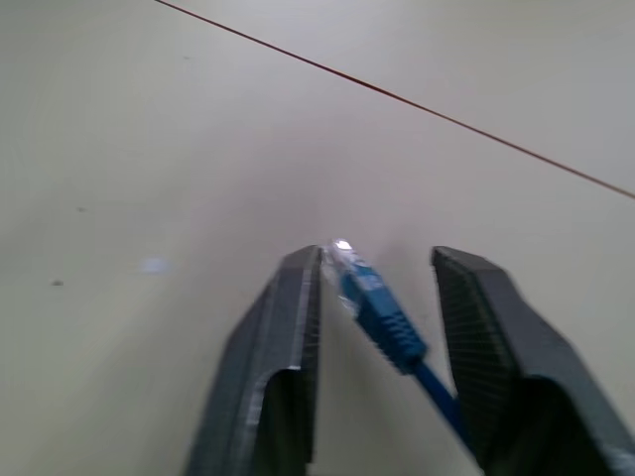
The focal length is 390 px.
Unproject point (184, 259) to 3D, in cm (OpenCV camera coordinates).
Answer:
(-3.7, 0.6, 11.4)

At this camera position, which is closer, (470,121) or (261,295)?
(261,295)

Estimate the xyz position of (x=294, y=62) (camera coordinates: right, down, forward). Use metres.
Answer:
(-0.008, -0.078, 0.175)

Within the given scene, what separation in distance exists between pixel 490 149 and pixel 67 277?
0.155 meters

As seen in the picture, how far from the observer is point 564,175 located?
0.497 ft

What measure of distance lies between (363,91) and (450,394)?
0.128 metres

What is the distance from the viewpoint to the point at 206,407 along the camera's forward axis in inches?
2.31

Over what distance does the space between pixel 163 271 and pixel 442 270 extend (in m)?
0.076

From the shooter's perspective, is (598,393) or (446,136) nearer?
(598,393)

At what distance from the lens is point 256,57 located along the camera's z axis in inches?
6.88

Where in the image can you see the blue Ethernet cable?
(382, 315)

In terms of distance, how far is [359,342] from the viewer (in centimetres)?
10.2

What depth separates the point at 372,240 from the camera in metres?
0.122

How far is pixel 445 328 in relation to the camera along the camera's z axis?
0.092 metres

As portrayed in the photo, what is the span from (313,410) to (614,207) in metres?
0.144

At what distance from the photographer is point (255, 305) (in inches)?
2.93

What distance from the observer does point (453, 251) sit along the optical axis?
9.8cm
